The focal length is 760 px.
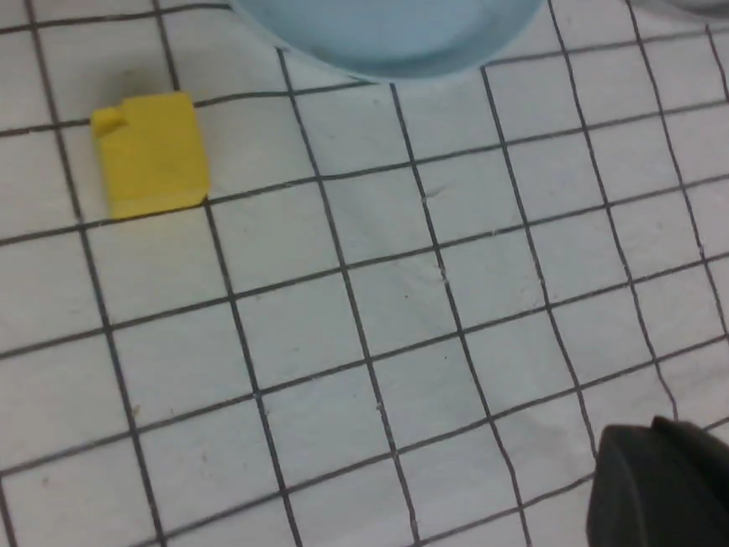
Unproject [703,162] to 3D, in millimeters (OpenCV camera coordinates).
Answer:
(177, -58, 404)

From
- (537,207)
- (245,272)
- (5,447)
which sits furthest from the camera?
(537,207)

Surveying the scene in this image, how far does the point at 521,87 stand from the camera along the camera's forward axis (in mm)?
373

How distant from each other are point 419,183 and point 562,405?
120 mm

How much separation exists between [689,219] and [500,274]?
0.116m

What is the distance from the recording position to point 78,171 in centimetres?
29.2

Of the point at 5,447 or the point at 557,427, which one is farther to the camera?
the point at 557,427

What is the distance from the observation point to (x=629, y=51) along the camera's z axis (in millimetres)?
401

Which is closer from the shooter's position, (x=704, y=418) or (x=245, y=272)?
(x=245, y=272)

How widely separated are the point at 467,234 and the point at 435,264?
2.2 cm

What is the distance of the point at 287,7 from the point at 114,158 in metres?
0.116

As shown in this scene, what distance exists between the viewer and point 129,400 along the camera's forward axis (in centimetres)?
28.3

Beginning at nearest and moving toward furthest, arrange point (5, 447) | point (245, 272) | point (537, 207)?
point (5, 447)
point (245, 272)
point (537, 207)

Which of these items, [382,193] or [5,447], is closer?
[5,447]

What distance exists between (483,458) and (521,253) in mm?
96

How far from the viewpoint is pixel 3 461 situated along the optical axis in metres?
0.265

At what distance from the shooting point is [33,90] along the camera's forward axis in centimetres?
29.2

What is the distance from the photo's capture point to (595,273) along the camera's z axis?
0.367 metres

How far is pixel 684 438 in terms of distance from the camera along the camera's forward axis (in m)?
0.109

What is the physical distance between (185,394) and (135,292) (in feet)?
0.143

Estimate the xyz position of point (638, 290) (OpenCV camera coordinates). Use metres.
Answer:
(0.134, 0.009, 0.373)

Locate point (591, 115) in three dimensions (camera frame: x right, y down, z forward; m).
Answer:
(0.113, -0.079, 0.385)

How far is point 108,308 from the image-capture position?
28.7cm
